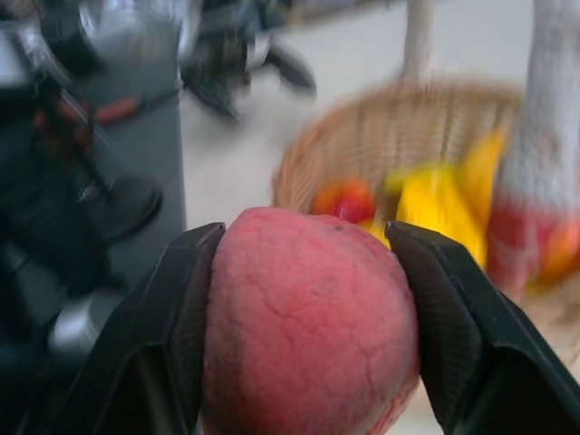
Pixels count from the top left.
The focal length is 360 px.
farther object (point (428, 205) | point (438, 351)): Point (428, 205)
point (171, 18) distance to camera: 31.0 cm
sensor-to-point (181, 280) distance: 6.7 cm
estimated depth of point (227, 352): 6.4 cm
